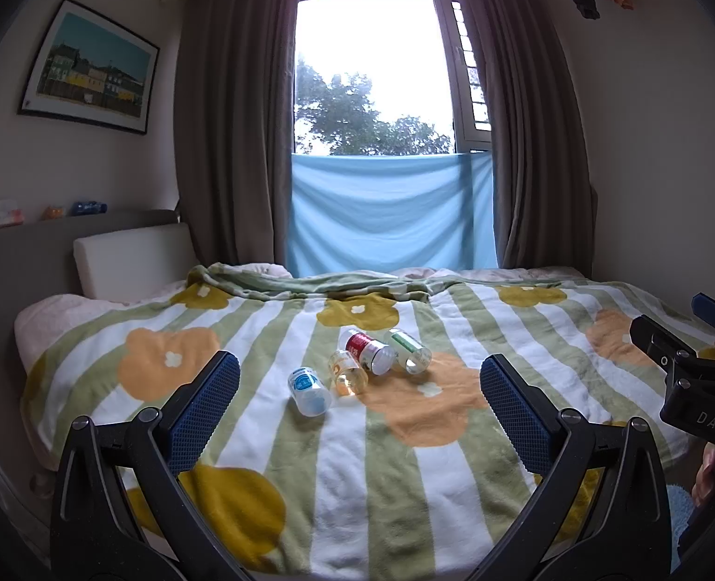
- Compare the depth of the flowered blanket at x=361, y=476 and the green-label cup at x=409, y=350; which is closer to the camera?
= flowered blanket
- What depth does the camera see the blue cloth at x=389, y=215 at? Give it in meters. A rough figure will do. Leave out the unit.
= 1.38
- Depth reading at the blue-label cup at x=308, y=390? Give it in meters. A rough figure will do. Leave out the unit.
= 0.44
- Verify: the white headboard cushion at x=133, y=259 has smaller depth from the camera than the red-label cup at x=369, y=351. Return a boolean.
= false
- Is the surface at x=355, y=406 farther from the camera than the surface at x=559, y=84, or is it the other way around?
= surface at x=559, y=84
- Tell me which of the surface at x=347, y=308 and the orange-label cup at x=346, y=372 is more distant from the lens.
= surface at x=347, y=308
